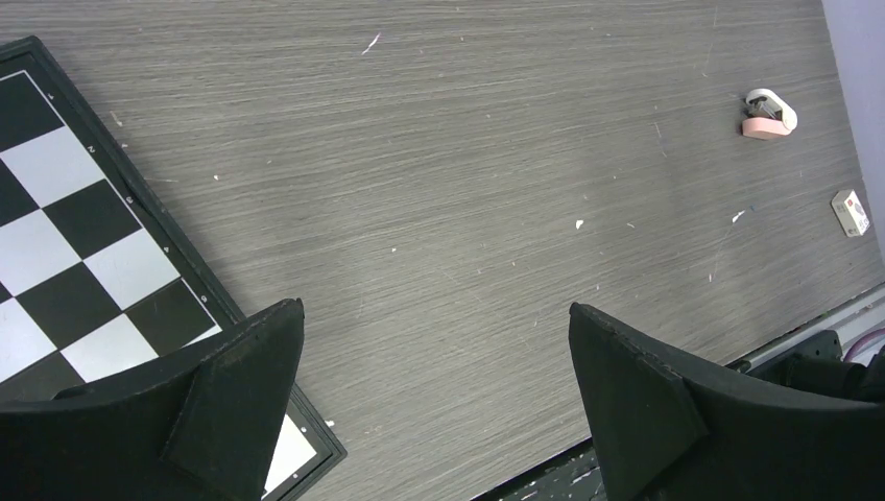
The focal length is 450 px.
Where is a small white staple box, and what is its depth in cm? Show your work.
Position in the image: (846, 204)
Edges: (840, 192), (861, 235)
Size in pixels = sqrt((861 - 840)^2 + (235 - 192)^2) = 48 px
Actual size ≈ 6.2 cm
Distance = focal length * actual size / size in pixels = 450 * 6.2 / 48 = 58.1 cm
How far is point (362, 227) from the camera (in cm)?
34.3
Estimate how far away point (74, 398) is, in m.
0.068
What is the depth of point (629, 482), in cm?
10.1
